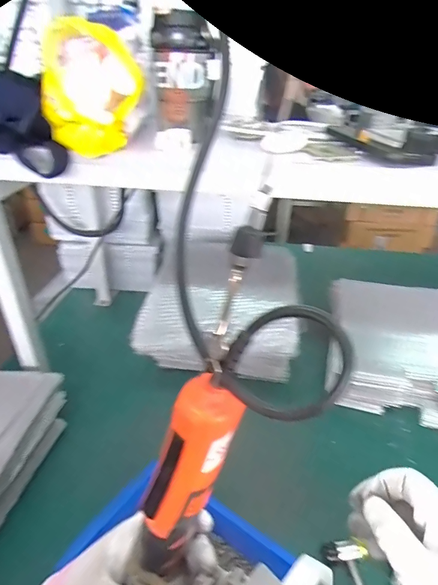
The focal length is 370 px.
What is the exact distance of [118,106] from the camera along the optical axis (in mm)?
466

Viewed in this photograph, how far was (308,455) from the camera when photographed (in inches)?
26.33

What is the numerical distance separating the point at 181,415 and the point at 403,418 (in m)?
0.64

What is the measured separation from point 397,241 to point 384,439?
2.15 metres

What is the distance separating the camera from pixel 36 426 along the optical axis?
1.943 ft

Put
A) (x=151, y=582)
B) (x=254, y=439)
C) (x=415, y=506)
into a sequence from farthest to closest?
1. (x=254, y=439)
2. (x=415, y=506)
3. (x=151, y=582)

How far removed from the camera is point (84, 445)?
0.79 meters

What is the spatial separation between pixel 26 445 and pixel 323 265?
1003 mm

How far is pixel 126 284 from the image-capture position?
997 millimetres

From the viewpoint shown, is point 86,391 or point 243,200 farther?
point 243,200

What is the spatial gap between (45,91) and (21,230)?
6.367 ft

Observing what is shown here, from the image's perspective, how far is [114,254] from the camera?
93.4 centimetres

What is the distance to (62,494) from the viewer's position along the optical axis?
2.566 feet

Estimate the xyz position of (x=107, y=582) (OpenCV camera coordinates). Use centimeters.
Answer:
(-8.1, 20.9, 27.0)

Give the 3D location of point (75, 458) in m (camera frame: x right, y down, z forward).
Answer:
(-0.302, 0.348, 0.786)

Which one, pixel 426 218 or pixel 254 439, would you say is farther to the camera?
pixel 426 218

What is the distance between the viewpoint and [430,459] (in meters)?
0.65

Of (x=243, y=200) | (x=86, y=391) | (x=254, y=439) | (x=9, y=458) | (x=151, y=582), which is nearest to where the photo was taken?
(x=151, y=582)

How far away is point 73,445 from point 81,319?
1.194 ft

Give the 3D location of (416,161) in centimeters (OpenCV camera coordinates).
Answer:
(24.7, -16.3, 46.7)

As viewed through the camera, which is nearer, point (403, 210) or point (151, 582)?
point (151, 582)

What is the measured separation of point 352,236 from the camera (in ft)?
8.55

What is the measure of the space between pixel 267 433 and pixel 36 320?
58.5 cm
